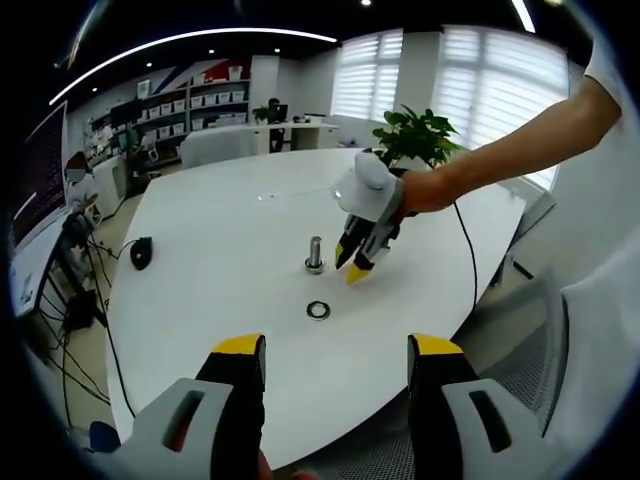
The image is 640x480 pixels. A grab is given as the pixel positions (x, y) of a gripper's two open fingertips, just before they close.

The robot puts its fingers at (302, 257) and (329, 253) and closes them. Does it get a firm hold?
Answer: Yes

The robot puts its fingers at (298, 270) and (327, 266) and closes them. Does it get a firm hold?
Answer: No

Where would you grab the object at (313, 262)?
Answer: [[301, 252], [329, 255]]

